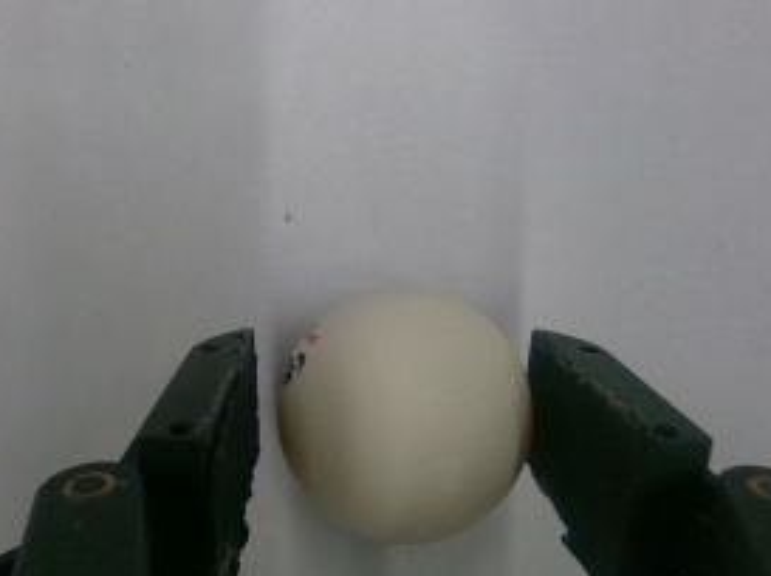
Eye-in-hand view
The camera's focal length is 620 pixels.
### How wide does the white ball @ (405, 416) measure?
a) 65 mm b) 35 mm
b

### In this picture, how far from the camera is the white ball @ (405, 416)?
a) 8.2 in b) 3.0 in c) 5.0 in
b

